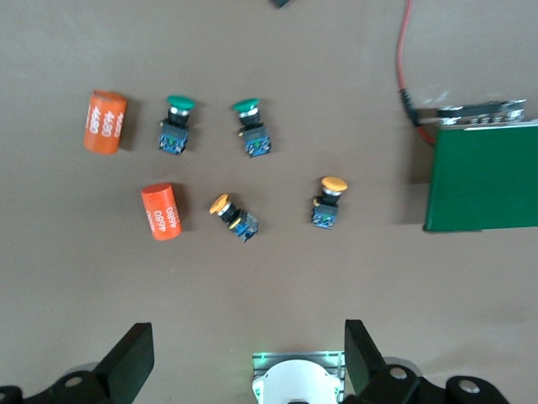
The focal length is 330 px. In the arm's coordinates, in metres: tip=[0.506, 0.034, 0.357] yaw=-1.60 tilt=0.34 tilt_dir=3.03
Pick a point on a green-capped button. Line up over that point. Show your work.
Green-capped button: at (245, 105)
Spot straight below the gripper: (270, 149)
Offset right in the image ~ -0.031 m
Offset up in the image ~ 0.065 m
Image right, in the arm's axes = (cos(yaw), sin(yaw)) = (cos(-1.60), sin(-1.60)) = (-0.029, -1.000)
Image up, in the arm's axes = (-sin(yaw), cos(yaw)) = (1.000, -0.029)
Move = offset right * image right + offset up * image up = -0.031 * (-0.029, -1.000) + 0.065 * (1.000, -0.029) = (0.066, 0.029) m
Target = tip + move = (0.506, 0.034) + (0.066, 0.029) = (0.572, 0.063) m
Distance to move = sqrt(0.066**2 + 0.029**2) = 0.072 m
Lined up before the move (within 0.02 m)? 0.072 >= 0.02, so no
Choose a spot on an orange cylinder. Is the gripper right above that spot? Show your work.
Orange cylinder: at (107, 108)
Spot straight below the gripper: (270, 149)
Offset right in the image ~ -0.220 m
Offset up in the image ~ 0.067 m
Image right, in the arm's axes = (cos(yaw), sin(yaw)) = (cos(-1.60), sin(-1.60)) = (-0.029, -1.000)
Image up, in the arm's axes = (-sin(yaw), cos(yaw)) = (1.000, -0.029)
Move = offset right * image right + offset up * image up = -0.220 * (-0.029, -1.000) + 0.067 * (1.000, -0.029) = (0.073, 0.218) m
Target = tip + move = (0.506, 0.034) + (0.073, 0.218) = (0.579, 0.252) m
Distance to move = sqrt(0.073**2 + 0.218**2) = 0.230 m
Lined up (within 0.02 m)? 0.230 >= 0.02, so no
